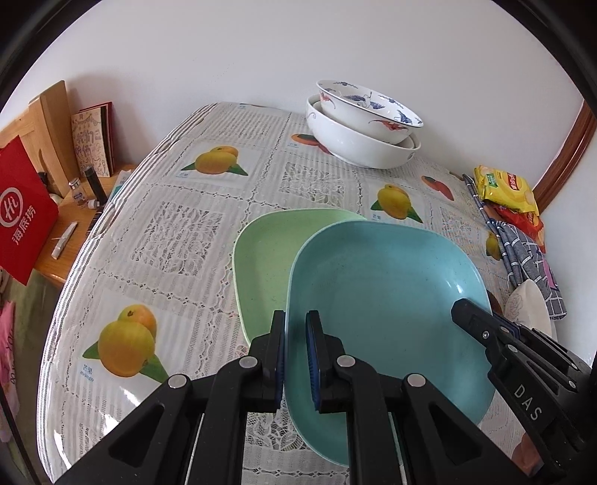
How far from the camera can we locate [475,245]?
0.967ft

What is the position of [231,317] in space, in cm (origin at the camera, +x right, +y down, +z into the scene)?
(-5.0, 4.5, 17.2)

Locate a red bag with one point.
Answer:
(22, 209)

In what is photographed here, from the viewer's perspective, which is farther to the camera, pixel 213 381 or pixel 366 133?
pixel 366 133

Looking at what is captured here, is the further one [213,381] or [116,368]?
[116,368]

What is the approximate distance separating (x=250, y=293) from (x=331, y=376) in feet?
0.363

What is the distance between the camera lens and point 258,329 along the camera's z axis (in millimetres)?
152

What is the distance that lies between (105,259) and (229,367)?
0.192 m

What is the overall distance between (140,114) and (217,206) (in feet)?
1.479

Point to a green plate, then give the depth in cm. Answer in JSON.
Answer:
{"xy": [261, 254], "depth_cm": 19.2}

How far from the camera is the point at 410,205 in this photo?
0.293m

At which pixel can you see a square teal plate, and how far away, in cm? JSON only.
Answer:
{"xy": [388, 284], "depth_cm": 15.1}

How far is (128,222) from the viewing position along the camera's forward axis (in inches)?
7.68

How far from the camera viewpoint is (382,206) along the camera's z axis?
0.279 metres

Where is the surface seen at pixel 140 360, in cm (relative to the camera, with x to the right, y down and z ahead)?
(-11.9, 7.8, 13.5)

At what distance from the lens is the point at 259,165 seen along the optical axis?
276mm

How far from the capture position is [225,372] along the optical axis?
0.230 ft

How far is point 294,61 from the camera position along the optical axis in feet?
1.035

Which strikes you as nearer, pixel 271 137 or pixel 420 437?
pixel 420 437

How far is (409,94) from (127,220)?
52.5cm
